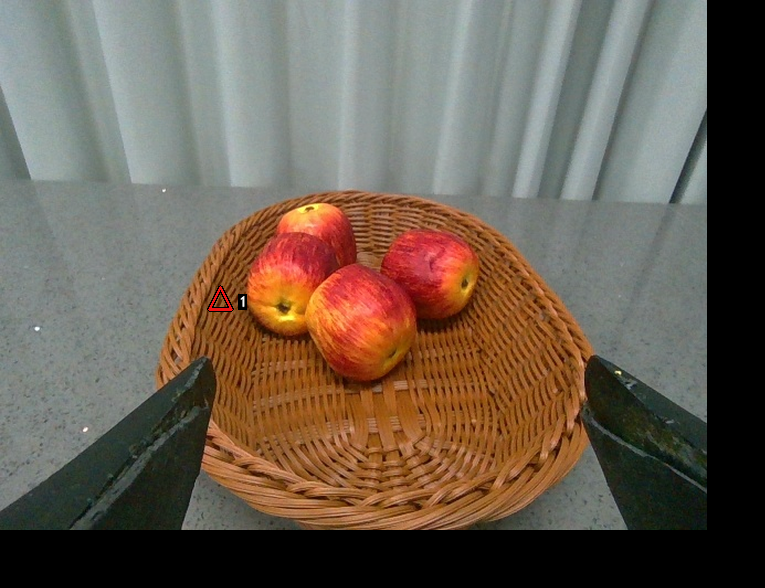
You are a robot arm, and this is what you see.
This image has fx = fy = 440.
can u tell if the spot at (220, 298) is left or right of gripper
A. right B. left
B
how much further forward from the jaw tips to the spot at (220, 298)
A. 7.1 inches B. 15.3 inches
A
